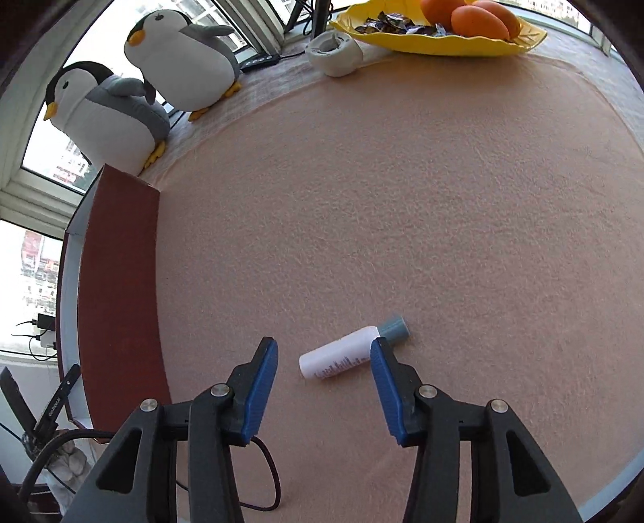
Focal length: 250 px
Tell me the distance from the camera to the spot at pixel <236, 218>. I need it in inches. The depth is 8.6 inches.
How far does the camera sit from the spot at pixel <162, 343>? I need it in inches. 9.1 inches or so.
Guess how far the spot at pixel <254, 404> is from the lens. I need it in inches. The spot at pixel <254, 404> sits about 3.0 inches away.
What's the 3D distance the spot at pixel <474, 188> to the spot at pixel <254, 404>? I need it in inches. Somewhere around 7.5 inches.
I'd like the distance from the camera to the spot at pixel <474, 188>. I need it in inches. 5.9 inches from the camera.
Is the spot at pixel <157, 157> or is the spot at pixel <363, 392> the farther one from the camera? The spot at pixel <157, 157> is more distant.
